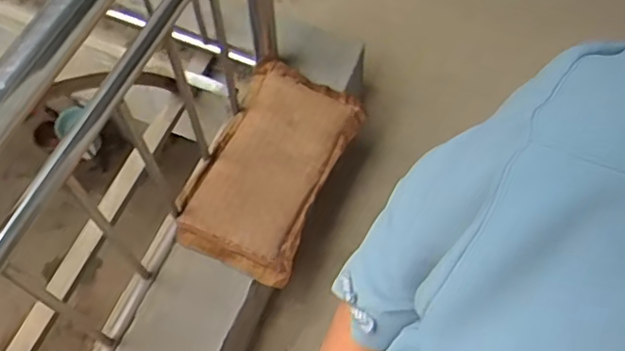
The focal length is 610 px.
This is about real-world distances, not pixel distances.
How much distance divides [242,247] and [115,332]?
0.30 metres

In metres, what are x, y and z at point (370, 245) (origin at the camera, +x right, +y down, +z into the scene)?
(0.049, 0.059, 0.512)

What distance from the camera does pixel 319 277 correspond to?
146.0cm

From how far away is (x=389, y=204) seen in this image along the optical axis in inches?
19.60

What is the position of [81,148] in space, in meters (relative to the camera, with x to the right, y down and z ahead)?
(-0.467, -0.054, 1.231)

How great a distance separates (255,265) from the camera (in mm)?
1213

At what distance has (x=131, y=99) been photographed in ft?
5.61

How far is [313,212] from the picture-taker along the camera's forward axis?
153.3cm

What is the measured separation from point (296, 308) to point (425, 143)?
2.040ft

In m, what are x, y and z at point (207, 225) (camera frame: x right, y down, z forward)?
(-0.212, 0.102, 1.227)

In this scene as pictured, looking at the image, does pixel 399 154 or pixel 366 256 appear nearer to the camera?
pixel 366 256

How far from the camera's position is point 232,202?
4.107ft

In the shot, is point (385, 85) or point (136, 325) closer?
point (136, 325)

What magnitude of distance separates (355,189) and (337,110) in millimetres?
282

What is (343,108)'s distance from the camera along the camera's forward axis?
54.48 inches

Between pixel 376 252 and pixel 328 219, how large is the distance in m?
1.04

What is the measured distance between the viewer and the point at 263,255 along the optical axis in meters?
1.22

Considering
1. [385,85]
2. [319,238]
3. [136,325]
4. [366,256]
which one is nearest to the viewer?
[366,256]

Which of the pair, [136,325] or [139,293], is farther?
[139,293]

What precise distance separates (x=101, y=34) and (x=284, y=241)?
78.3cm

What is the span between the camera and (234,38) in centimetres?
146.8

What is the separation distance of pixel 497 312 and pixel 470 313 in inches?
0.56

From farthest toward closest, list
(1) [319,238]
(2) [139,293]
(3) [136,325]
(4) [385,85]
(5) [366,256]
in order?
(4) [385,85] > (1) [319,238] > (2) [139,293] > (3) [136,325] > (5) [366,256]
